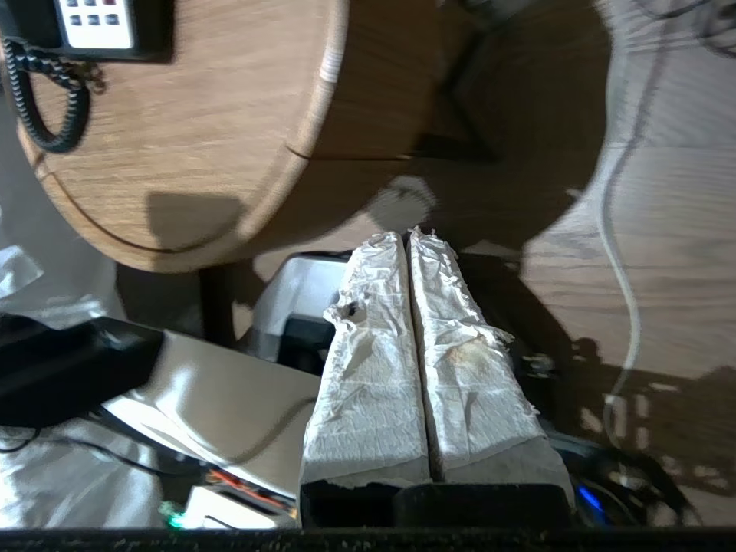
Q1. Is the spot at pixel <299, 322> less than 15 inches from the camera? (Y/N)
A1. N

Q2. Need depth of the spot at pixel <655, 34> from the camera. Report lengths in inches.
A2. I'd say 27.0 inches.

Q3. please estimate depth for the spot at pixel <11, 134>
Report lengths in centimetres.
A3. The camera is 73.9 centimetres from the spot at pixel <11, 134>.

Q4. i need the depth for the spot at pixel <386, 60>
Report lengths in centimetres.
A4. Around 33.9 centimetres.

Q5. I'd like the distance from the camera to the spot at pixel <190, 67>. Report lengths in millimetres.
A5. It's about 342 millimetres away.

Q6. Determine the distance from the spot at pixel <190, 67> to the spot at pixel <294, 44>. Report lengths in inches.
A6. About 3.8 inches.

